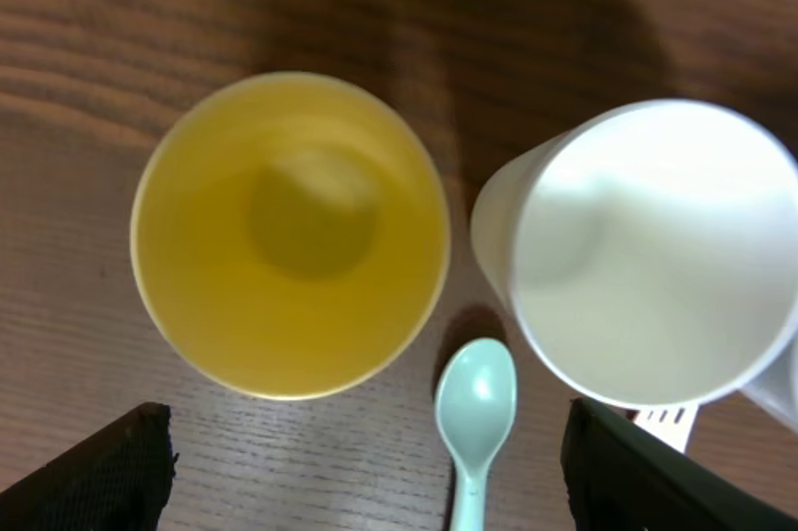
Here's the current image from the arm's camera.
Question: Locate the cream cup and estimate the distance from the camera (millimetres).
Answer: 656,252, 173 millimeters

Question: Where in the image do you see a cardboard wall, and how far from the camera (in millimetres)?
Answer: There isn't a cardboard wall in this view.

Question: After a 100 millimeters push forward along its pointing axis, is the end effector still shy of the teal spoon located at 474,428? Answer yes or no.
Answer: No

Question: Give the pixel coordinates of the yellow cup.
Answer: 291,232

